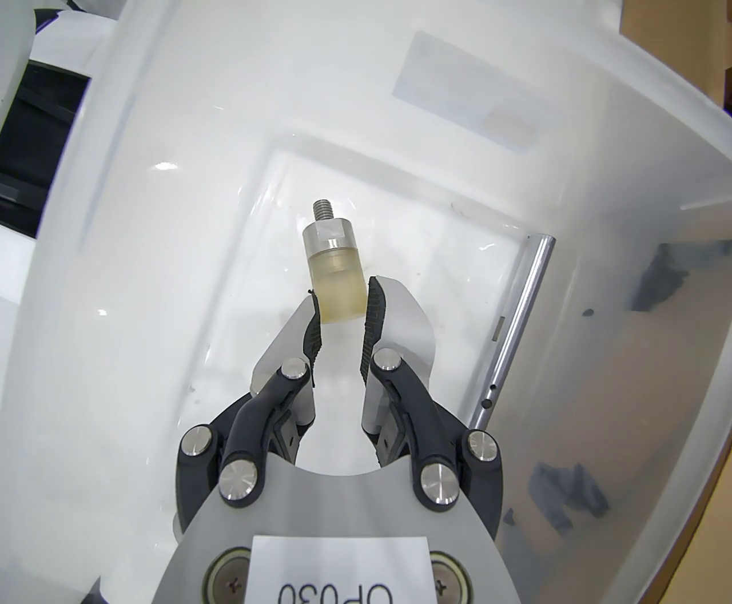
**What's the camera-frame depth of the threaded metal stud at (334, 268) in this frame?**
12.0 cm.

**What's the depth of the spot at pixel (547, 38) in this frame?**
15.5 cm.

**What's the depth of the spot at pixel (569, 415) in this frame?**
12.1 cm.

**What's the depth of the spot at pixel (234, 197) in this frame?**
15.5 cm.

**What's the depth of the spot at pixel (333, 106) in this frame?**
15.4 cm.

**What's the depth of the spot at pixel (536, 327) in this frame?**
15.5 cm.

